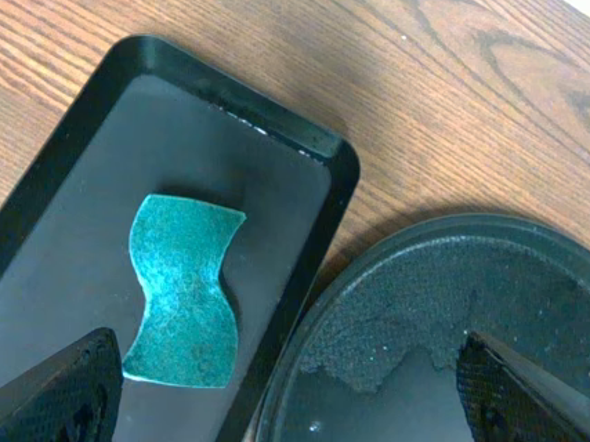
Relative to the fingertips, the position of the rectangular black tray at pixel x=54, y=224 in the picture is higher.
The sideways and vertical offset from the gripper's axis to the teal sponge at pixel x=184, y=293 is 2.6 in to the left and 4.2 in down.
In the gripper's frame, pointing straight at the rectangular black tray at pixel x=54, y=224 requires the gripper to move down.
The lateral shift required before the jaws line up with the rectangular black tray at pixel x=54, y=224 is 6.2 in to the left.
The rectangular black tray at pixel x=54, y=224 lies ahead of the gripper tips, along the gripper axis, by 7.4 in.
